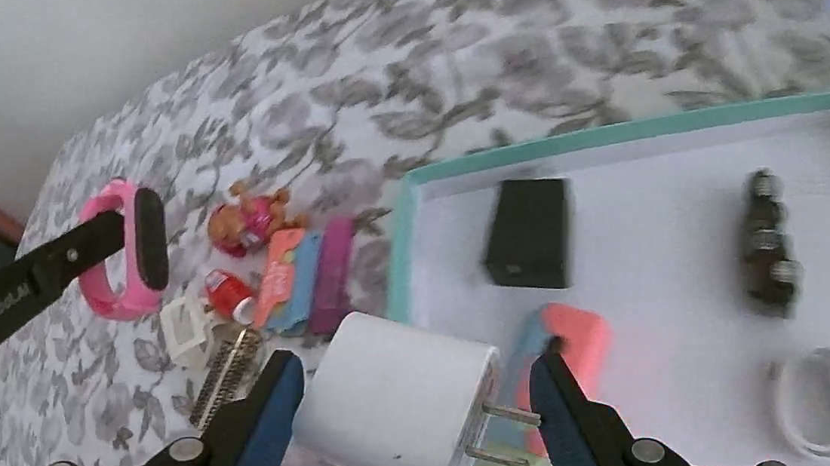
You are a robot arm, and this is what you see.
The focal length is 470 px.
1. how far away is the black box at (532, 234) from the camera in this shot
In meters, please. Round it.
about 0.22 meters
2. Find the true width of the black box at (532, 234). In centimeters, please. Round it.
about 4 centimeters
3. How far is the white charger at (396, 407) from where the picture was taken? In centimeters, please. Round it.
about 10 centimeters
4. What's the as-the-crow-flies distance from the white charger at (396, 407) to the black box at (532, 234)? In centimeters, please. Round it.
about 14 centimeters
